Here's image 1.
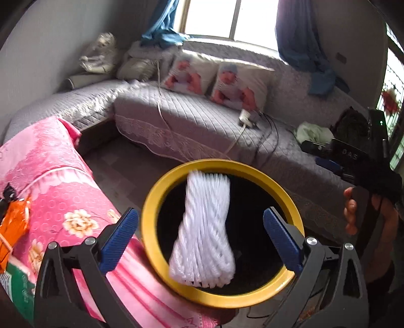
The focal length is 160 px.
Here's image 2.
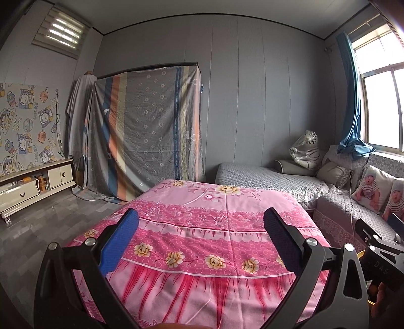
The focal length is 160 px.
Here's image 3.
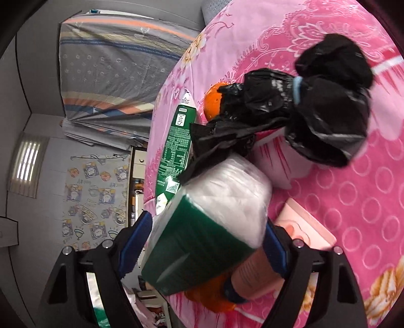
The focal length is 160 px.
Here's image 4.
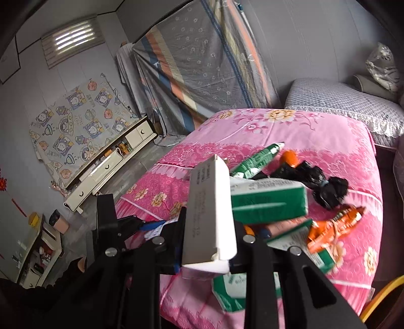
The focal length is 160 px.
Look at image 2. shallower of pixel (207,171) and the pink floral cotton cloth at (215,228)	The pink floral cotton cloth at (215,228)
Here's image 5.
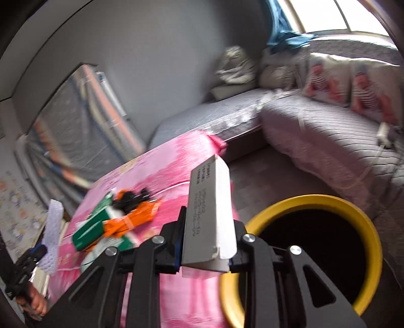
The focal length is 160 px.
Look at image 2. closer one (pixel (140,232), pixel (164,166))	Pixel (140,232)
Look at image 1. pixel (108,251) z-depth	0.064 m
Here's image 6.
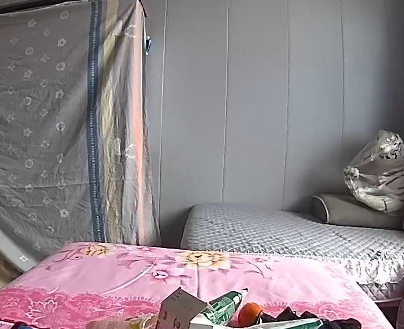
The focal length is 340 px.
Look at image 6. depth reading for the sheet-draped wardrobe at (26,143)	1.594 m
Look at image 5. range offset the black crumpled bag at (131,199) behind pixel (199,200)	0.289 m
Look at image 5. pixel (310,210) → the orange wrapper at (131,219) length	0.354 m
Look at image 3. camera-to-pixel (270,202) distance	0.126 m
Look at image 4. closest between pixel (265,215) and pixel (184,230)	Pixel (184,230)
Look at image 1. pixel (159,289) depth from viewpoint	0.125 m
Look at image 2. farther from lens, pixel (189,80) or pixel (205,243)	Pixel (189,80)
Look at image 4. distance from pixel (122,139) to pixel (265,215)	2.515 m
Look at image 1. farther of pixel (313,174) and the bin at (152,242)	Pixel (313,174)
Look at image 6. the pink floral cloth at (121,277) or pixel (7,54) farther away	Pixel (7,54)
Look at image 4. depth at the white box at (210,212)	0.080 m
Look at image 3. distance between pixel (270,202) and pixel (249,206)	0.056 m
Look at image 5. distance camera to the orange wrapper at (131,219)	0.284 m
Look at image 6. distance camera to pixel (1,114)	1.581 m
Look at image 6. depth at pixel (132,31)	1.610 m
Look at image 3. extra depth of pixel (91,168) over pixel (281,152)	1.956 m
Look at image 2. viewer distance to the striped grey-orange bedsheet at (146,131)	1.641 m
